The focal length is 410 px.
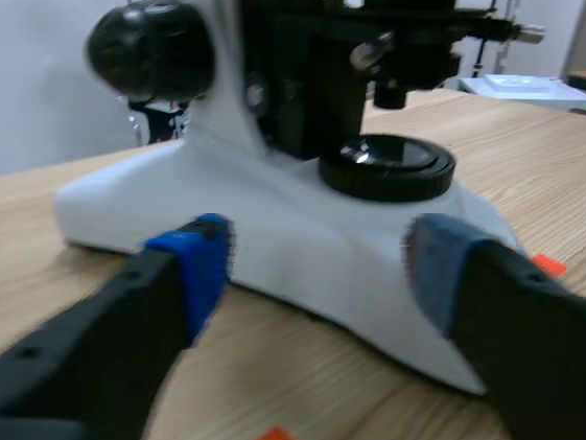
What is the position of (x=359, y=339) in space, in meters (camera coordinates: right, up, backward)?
(0.034, -0.060, -0.206)

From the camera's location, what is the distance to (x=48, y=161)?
117.6cm

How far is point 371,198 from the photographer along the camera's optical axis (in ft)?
0.58

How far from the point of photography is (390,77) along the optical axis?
6.47 inches

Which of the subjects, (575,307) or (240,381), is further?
(240,381)

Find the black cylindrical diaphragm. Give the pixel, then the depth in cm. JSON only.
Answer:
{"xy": [423, 58], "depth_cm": 15.9}

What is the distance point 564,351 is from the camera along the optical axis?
7.7 centimetres

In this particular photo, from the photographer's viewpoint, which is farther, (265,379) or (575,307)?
(265,379)

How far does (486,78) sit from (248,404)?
6.836 ft

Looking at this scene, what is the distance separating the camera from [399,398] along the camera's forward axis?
0.17 meters

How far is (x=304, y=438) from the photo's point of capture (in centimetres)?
15.8

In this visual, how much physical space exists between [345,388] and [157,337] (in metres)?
0.11

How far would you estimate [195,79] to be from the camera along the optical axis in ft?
0.75

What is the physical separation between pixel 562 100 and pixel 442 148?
1.78 meters

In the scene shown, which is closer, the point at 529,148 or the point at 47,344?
the point at 47,344

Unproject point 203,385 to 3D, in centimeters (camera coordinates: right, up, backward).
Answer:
(-4.0, -7.4, -18.1)

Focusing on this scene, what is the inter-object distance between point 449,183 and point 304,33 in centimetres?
9.4

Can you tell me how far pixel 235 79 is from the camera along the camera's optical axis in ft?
0.74
